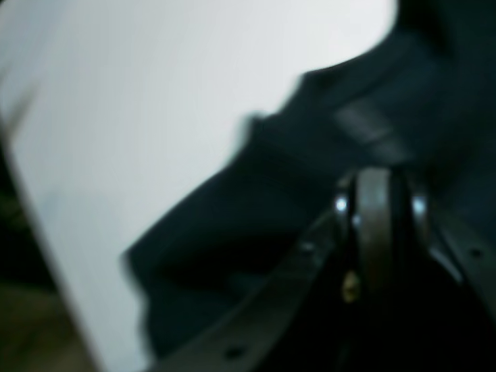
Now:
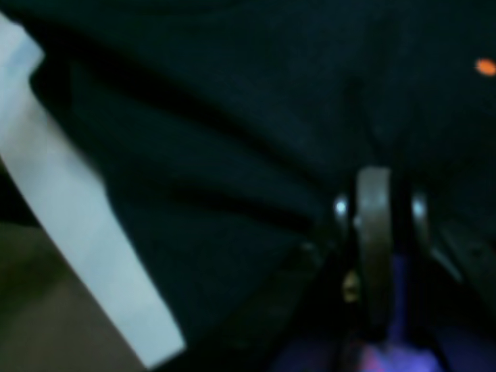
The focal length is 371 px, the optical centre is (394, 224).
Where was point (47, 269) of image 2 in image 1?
[60, 327]
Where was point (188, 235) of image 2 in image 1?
out of view
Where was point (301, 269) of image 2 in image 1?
on the gripper
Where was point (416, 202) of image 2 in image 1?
on the gripper
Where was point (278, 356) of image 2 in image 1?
on the gripper
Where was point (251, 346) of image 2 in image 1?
on the gripper
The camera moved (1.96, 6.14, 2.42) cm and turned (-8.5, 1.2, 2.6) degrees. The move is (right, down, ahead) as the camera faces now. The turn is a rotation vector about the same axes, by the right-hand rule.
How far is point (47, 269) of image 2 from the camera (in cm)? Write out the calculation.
In image 1: (60, 327)
Lens distortion: too large to triangulate
Depth by eye ≈ 115.9 cm
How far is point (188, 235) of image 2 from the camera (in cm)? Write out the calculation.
In image 1: out of view, so can't triangulate
Depth by eye ≈ 13.3 cm
